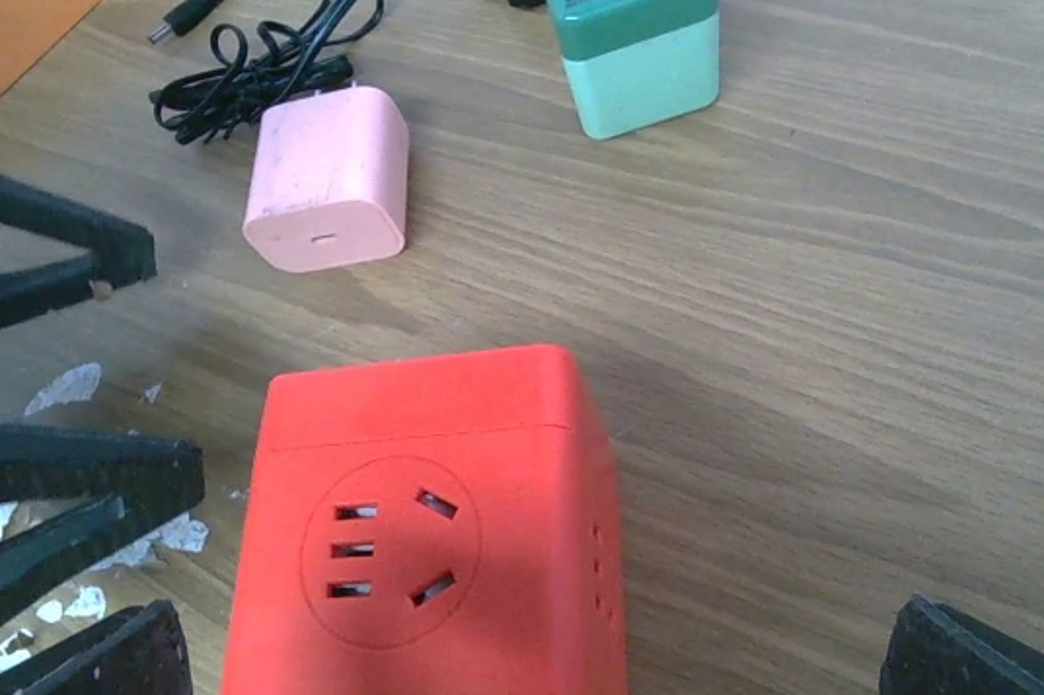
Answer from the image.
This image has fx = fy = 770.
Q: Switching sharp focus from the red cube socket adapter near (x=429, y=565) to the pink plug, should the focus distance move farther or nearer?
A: farther
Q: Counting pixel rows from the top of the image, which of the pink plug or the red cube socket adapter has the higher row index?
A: the red cube socket adapter
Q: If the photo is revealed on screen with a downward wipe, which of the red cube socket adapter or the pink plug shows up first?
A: the pink plug
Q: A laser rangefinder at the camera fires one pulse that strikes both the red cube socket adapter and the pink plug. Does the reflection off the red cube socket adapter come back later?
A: no
